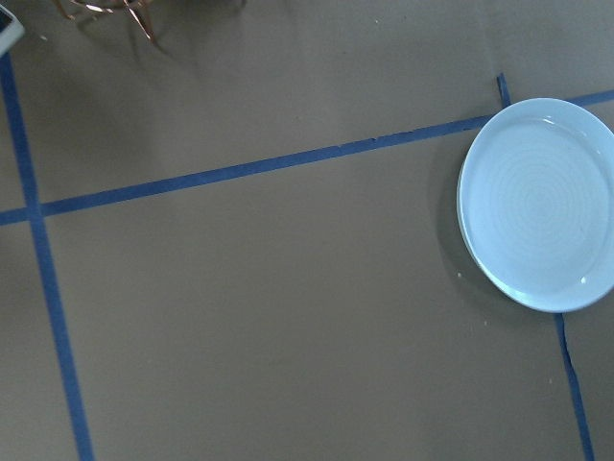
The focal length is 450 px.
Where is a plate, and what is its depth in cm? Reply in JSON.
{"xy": [535, 202], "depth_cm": 40.1}
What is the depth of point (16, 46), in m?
0.316
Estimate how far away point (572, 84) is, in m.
0.424
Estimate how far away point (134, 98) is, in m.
0.331
